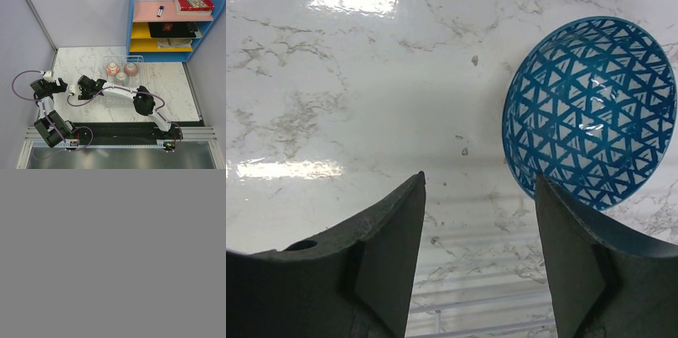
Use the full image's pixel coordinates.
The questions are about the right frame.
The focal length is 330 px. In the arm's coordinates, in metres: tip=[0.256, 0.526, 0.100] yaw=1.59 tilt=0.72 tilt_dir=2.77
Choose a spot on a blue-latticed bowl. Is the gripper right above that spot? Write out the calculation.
Blue-latticed bowl: at (590, 112)
Where the gripper would land: (441, 143)
Gap right in the picture ≈ 0.103 m
Gap up in the picture ≈ 0.020 m
Picture right, in the arm's axes = (cos(yaw), sin(yaw)) = (cos(1.59), sin(1.59)) = (-0.019, 1.000)
Picture up, in the arm's axes = (-sin(yaw), cos(yaw)) = (-1.000, -0.019)
Move = gap right × picture right + gap up × picture up = 0.103 × (-0.019, 1.000) + 0.020 × (-1.000, -0.019) = (-0.022, 0.103) m
Goal = tip + move = (0.256, 0.526) + (-0.022, 0.103) = (0.234, 0.629) m
Distance to move = √((-0.022)² + 0.103²) = 0.105 m
Lined up (within 0.02 m)? 0.105 ≥ 0.02, so no
